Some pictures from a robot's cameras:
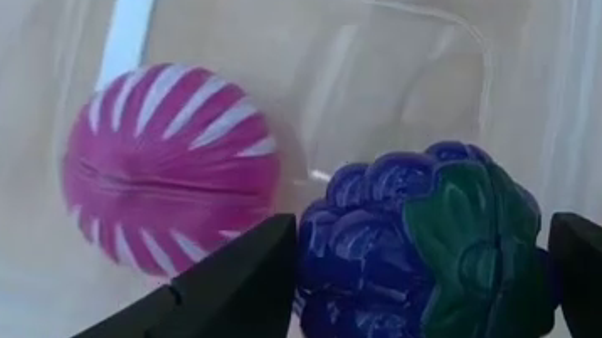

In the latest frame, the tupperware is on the right.
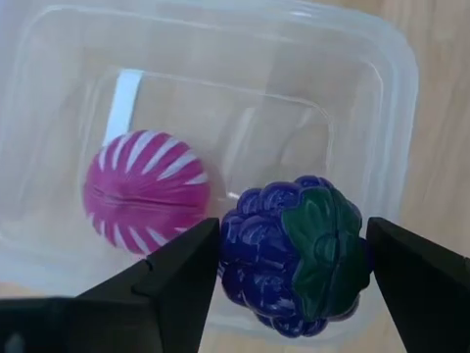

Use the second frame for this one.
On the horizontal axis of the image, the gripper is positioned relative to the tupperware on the left.
